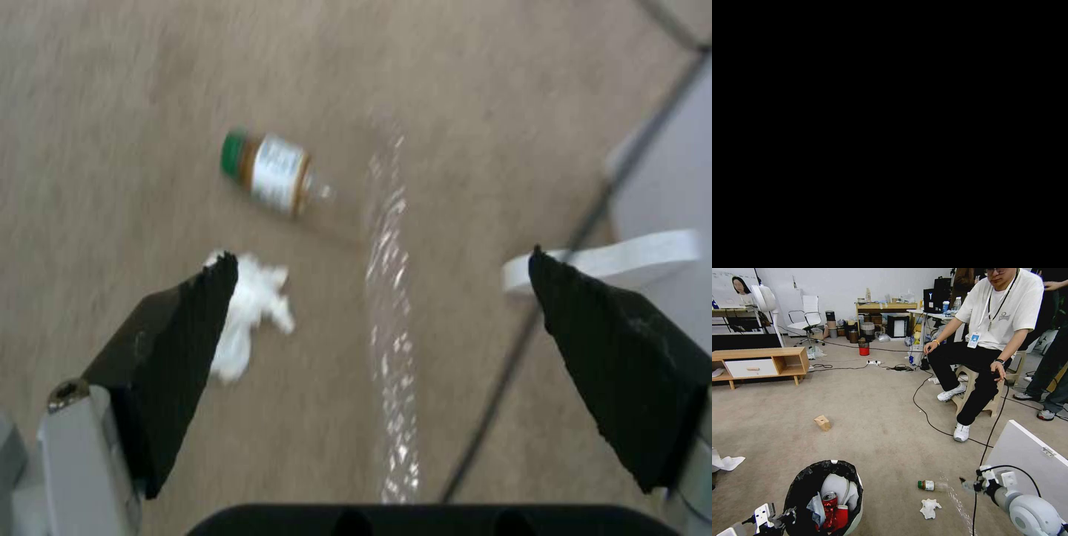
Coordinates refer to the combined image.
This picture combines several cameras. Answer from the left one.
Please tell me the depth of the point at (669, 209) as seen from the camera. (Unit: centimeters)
About 34.0 cm from the camera.
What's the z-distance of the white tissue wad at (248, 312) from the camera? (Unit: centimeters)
Its depth is about 34.9 cm.
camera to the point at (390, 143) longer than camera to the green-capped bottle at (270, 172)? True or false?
true
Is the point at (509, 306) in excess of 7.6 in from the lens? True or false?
true
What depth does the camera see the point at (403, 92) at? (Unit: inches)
About 17.0 in.
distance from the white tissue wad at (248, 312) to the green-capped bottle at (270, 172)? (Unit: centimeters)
They're about 10.2 cm apart.
